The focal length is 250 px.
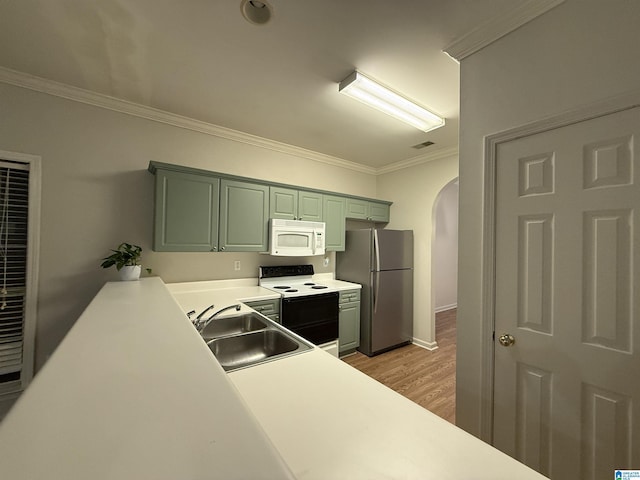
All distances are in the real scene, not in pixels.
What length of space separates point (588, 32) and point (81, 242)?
355 centimetres

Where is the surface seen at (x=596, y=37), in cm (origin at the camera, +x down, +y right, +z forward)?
(-89, 122, 111)

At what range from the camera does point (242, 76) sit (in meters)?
1.91

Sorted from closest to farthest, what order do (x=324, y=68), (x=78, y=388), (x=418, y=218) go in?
(x=78, y=388)
(x=324, y=68)
(x=418, y=218)

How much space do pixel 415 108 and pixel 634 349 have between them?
212 centimetres

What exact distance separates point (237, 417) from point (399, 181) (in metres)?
3.95

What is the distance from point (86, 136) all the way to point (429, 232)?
12.7ft

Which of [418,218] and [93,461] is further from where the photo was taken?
[418,218]

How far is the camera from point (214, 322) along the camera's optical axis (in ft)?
6.28

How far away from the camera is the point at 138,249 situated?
219 centimetres

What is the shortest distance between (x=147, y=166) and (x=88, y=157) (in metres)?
0.42

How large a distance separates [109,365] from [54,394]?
15cm

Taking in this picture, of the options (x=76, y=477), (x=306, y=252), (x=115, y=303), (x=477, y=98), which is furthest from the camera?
(x=306, y=252)

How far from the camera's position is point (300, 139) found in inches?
121

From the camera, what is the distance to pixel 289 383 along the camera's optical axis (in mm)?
961

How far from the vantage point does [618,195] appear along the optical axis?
1041mm

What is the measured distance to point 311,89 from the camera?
2.05m

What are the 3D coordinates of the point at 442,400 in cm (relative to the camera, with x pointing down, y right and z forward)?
(148, 113, 231)

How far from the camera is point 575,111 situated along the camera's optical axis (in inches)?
44.7

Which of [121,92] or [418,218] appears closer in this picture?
[121,92]

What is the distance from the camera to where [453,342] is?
147 inches

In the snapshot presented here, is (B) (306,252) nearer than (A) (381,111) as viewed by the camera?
No

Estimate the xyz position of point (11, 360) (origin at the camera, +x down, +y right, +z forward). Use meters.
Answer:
(0.94, -2.41, 1.95)
